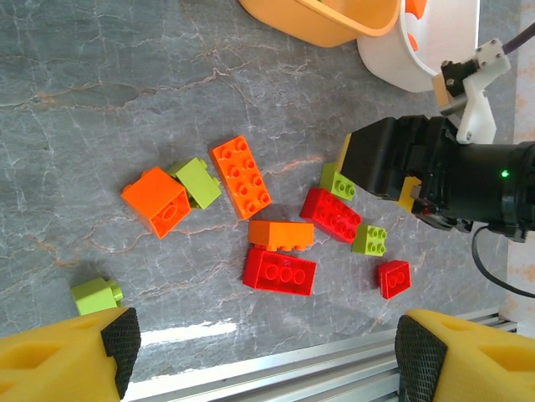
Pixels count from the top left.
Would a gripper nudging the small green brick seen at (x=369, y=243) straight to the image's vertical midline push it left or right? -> left
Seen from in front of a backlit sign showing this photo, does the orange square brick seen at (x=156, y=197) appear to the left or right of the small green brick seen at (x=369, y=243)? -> left
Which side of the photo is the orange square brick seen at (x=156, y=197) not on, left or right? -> right
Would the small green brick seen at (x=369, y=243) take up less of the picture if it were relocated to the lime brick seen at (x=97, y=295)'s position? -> no
